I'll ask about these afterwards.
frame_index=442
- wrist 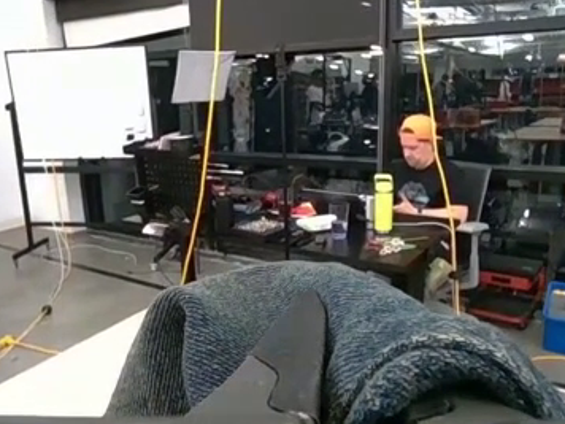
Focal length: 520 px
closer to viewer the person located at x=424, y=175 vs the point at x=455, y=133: the person located at x=424, y=175
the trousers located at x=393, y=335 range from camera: 0.08 m
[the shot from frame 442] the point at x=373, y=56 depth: 3.54 m
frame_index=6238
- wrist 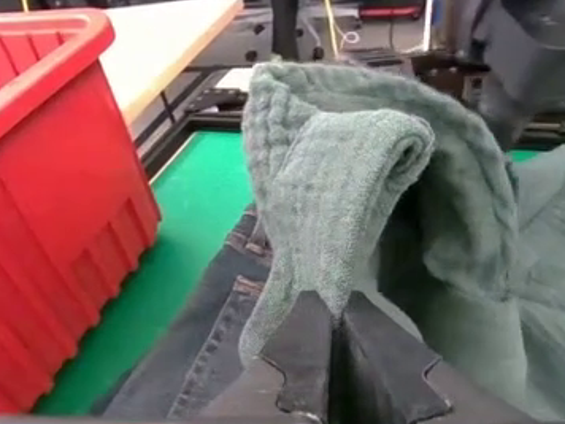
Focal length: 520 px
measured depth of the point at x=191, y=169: 0.60 m
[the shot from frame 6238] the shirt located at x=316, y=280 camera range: 0.11 m
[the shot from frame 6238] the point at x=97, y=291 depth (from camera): 0.42 m
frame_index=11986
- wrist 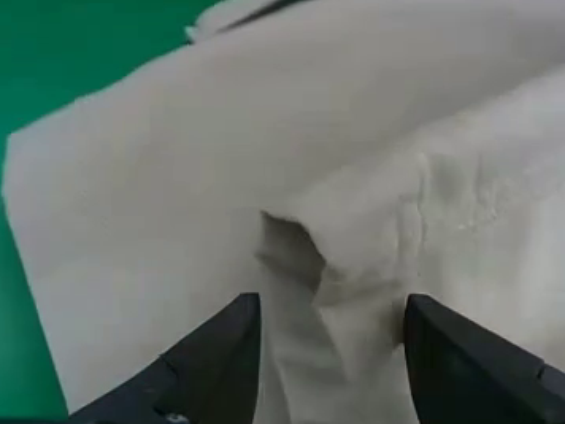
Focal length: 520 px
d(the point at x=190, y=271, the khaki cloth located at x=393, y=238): 0.06 m
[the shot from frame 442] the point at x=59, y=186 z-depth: 4.75 m
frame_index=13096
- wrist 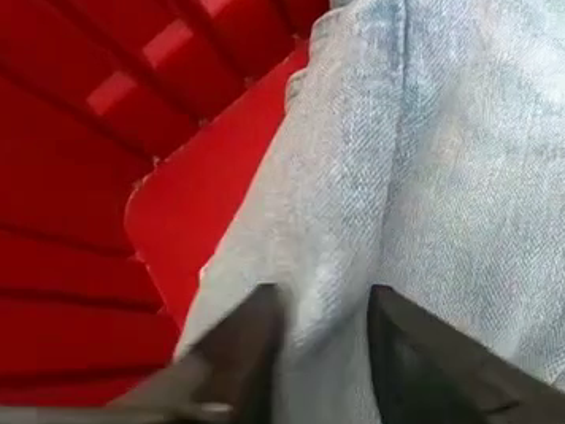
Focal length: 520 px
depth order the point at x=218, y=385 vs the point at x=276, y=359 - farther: the point at x=276, y=359
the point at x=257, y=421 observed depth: 0.07 m
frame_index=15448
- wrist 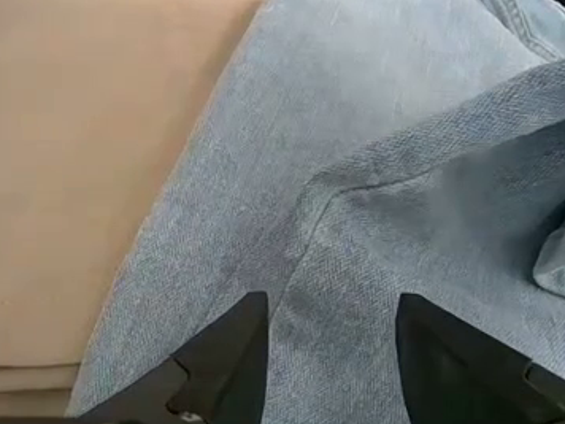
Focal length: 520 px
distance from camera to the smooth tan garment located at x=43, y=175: 0.16 m
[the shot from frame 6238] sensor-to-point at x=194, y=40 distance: 0.86 m
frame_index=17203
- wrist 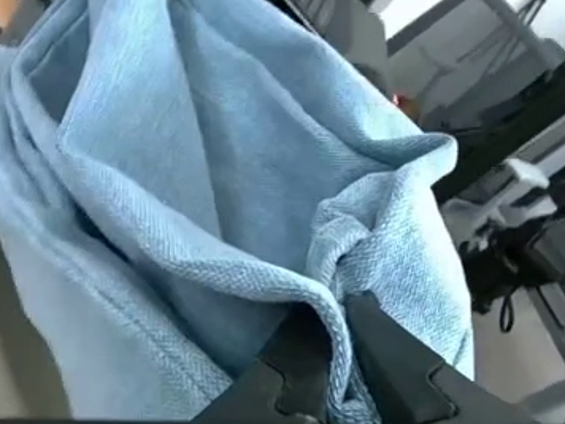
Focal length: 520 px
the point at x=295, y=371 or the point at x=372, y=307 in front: the point at x=295, y=371
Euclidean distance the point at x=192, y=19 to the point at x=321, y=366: 0.13 m
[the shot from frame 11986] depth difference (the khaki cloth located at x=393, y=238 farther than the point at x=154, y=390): 0.05 m
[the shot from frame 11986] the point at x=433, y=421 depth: 0.09 m
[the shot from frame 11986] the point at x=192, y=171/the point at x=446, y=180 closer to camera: the point at x=446, y=180
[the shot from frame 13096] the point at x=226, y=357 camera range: 0.07 m
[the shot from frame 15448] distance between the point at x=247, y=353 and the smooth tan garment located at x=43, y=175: 0.11 m
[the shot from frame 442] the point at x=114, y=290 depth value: 3.65 m
